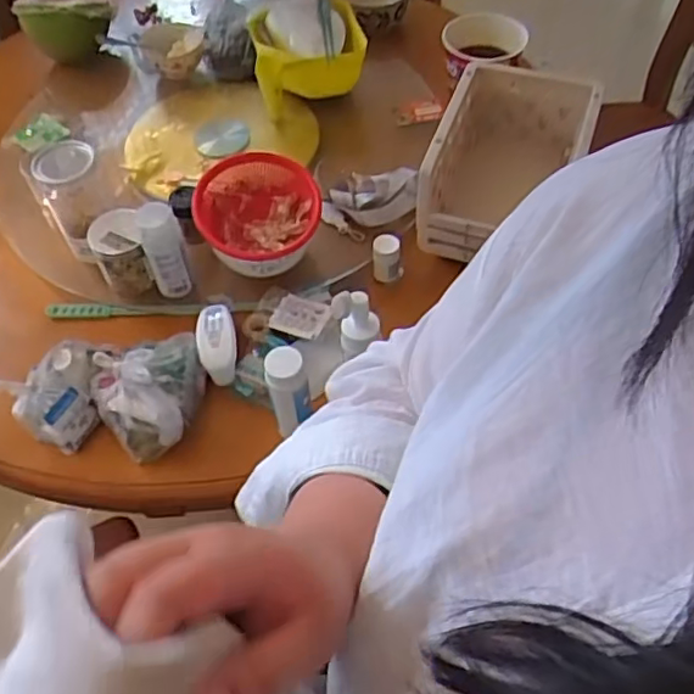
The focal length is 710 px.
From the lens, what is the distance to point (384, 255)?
38.85 inches

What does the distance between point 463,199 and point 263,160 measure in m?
0.298

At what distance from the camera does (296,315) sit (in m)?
0.955

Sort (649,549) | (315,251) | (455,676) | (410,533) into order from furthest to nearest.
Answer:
(315,251)
(410,533)
(455,676)
(649,549)

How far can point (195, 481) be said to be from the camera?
892 mm

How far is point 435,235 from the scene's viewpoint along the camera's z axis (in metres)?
0.947

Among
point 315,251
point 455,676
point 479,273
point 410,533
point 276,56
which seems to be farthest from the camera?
point 276,56

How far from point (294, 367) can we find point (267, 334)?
0.641ft

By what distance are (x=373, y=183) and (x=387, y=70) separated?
1.171ft

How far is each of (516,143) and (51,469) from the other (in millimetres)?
773

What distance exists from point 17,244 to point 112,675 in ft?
3.303

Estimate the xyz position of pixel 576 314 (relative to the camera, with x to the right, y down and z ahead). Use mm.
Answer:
(98, -14, 302)

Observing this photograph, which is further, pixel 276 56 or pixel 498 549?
pixel 276 56

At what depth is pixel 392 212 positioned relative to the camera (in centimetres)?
105.6

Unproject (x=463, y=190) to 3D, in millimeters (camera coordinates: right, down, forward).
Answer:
(172, -231, 1047)

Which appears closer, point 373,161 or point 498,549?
point 498,549

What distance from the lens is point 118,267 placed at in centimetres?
96.4

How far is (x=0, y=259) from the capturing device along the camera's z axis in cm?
108.2

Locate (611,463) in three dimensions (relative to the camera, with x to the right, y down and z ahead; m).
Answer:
(0.103, 0.045, 0.275)

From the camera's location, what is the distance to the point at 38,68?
4.569ft

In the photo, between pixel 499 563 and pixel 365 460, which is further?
pixel 365 460

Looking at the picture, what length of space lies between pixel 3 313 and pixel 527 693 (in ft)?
3.172

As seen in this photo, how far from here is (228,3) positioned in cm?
126.6
